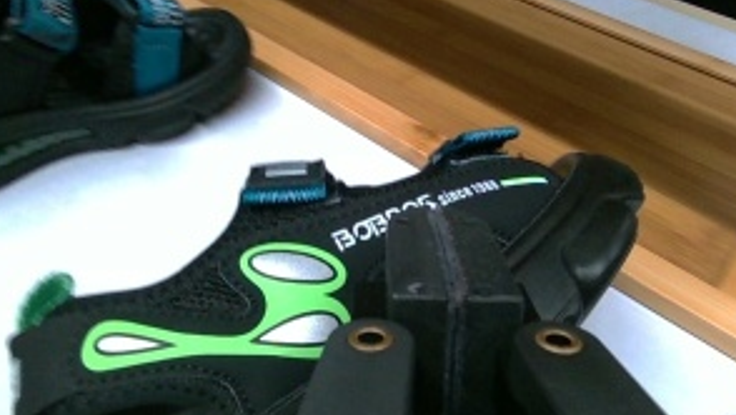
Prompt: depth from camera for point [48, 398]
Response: About 8.2 cm.

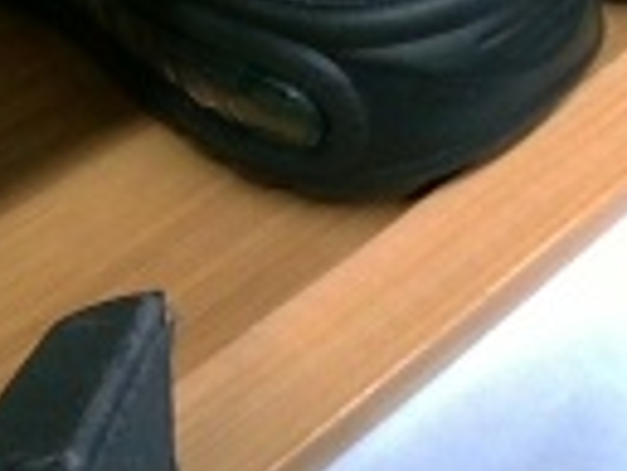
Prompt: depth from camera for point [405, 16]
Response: About 14.9 cm.

